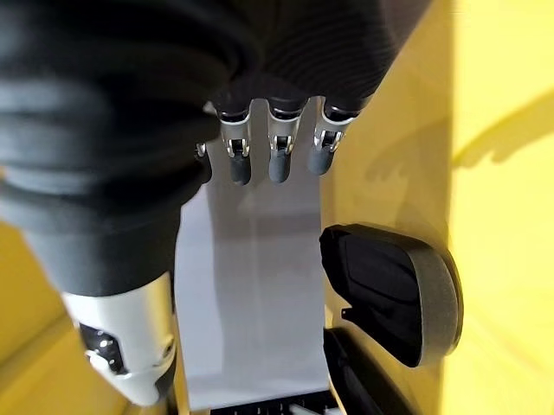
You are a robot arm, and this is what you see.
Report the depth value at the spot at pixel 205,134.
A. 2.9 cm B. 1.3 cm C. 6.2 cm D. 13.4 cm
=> C
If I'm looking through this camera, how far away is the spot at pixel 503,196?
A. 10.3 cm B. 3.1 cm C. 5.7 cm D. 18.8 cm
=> D
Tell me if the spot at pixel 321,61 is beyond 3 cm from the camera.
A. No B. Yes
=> B
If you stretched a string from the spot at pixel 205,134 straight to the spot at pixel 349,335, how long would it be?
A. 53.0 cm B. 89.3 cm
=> A
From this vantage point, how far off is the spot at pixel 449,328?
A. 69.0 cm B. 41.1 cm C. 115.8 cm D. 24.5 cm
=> D
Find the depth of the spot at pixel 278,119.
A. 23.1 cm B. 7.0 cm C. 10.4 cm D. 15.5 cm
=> D
